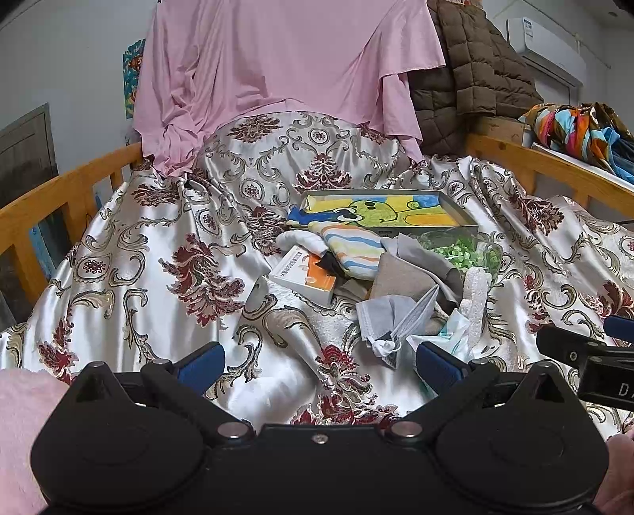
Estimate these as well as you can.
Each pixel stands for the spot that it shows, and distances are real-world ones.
Could you work out the distance between the spot at (x=502, y=388) and the spot at (x=108, y=65)? Round it. 1.58 m
Which one is closer up, the spot at (x=275, y=98) or the spot at (x=145, y=309)? The spot at (x=145, y=309)
From this vantage point, how far off is the spot at (x=430, y=71)? Round it. 0.80 m
Between the spot at (x=415, y=382) and the spot at (x=145, y=309), how far is it? Round it. 0.29 m
I'm trying to tell which is farther from the camera, the spot at (x=502, y=388) or the spot at (x=515, y=248). The spot at (x=515, y=248)
